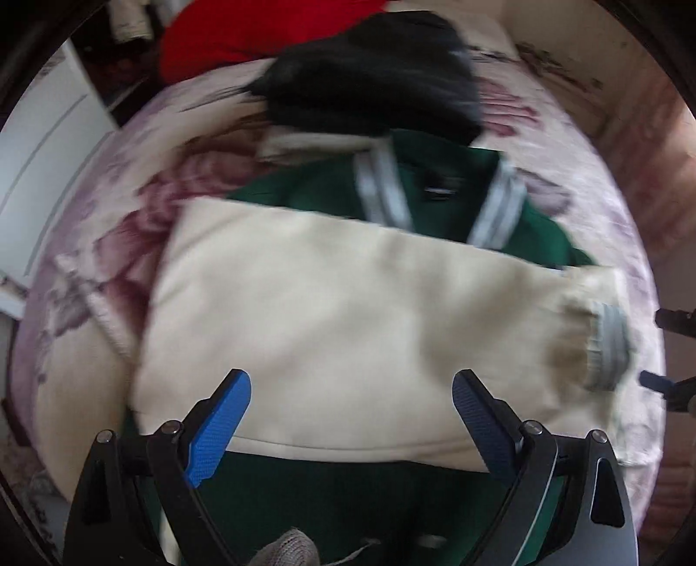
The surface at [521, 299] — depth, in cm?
21.0 cm.
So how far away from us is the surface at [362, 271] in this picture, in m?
0.228 m.
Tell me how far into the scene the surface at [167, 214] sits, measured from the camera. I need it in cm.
30.9 cm.
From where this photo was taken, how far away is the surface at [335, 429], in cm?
18.2 cm.
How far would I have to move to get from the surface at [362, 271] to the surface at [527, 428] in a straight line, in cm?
17.9 cm.
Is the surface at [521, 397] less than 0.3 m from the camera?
Yep.
